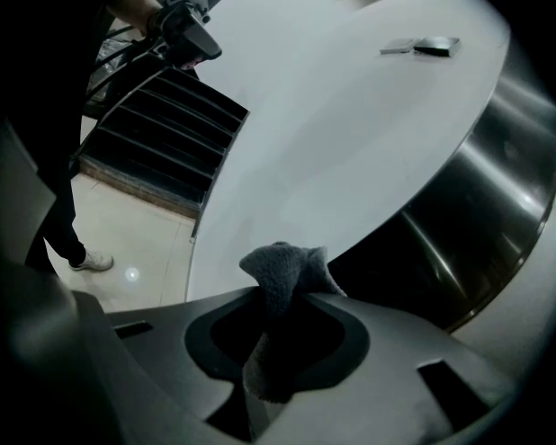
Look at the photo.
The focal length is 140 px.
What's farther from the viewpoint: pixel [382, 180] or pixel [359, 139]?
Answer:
pixel [359, 139]
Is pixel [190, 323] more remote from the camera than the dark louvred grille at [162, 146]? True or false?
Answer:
False
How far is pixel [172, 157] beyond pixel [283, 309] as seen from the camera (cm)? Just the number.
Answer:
77.6
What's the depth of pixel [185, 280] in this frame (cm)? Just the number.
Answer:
75.3
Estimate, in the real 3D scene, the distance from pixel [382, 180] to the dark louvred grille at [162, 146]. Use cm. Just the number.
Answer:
142.4
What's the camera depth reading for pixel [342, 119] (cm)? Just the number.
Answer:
17.8
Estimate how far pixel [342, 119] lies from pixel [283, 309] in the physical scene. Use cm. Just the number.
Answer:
27.2
